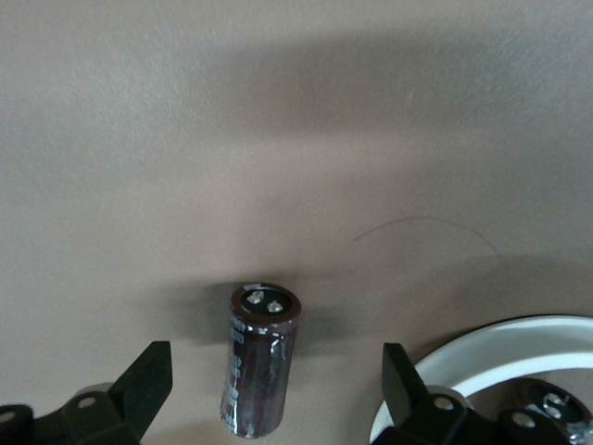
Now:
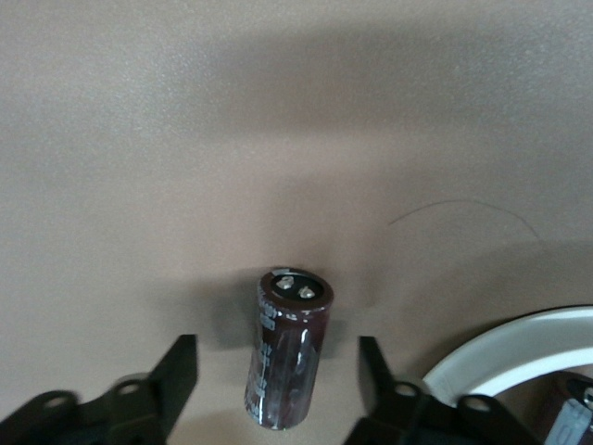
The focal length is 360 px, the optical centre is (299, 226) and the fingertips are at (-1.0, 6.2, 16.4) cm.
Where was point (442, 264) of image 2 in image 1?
[406, 278]
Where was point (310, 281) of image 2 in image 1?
[280, 295]
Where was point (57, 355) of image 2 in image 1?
[47, 356]
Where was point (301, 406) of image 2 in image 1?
[274, 415]
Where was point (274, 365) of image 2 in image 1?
[245, 376]
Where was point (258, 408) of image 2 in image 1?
[231, 417]
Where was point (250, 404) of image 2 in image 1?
[224, 414]
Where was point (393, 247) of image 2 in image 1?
[358, 262]
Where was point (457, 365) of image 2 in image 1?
[424, 373]
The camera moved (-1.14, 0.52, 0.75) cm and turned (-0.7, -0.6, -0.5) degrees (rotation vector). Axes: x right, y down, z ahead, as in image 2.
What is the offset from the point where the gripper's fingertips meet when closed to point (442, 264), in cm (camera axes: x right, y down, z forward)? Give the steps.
In image 1: (406, 278)
Lens distortion: small
Corrected for the turn = (406, 278) rotated by (0.7, 0.6, 0.5) degrees = (409, 275)
Parallax in x = 409 − 442 = -33 px
Pixels from centre = 409 − 299 = 110 px
Depth = (focal length × move right − pixels from centre × move ahead) / parallax = (360 × (-1.14) − 110 × 0.75) / (-33) = (-410.4 − 82.5) / (-33) = -492.9 / (-33) = 14.9 cm
Right of the camera = (x − centre x) × depth / focal length = (442 − 299) × 14.9 / 360 = 5.9 cm
Down from the camera = (y − centre y) × depth / focal length = (264 − 226) × 14.9 / 360 = 1.6 cm
Offset = (right, down, depth) − fingertips = (5.9, 1.6, 14.9) − (-1.0, 6.2, 16.4) = (6.9, -4.6, -1.5) cm
Is that point where the fingertips would close? no
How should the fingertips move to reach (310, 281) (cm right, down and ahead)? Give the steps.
In image 1: (280, 295)
Lens distortion: small
Corrected for the turn = (280, 295) rotated by (0.7, 0.6, 0.5) degrees = (283, 290)
Parallax in x = 283 − 310 = -27 px
Pixels from centre = 283 − 299 = -16 px
Depth = (focal length × move right − pixels from centre × move ahead) / parallax = (360 × (-1.14) − (-16) × 0.75) / (-27) = (-410.4 − (-12)) / (-27) = -398.4 / (-27) = 14.8 cm
Right of the camera = (x − centre x) × depth / focal length = (310 − 299) × 14.8 / 360 = 0.5 cm
Down from the camera = (y − centre y) × depth / focal length = (281 − 226) × 14.8 / 360 = 2.3 cm
Offset = (right, down, depth) − fingertips = (0.5, 2.3, 14.8) − (-1.0, 6.2, 16.4) = (1.5, -3.9, -1.6) cm
Is that point where the fingertips would close? no
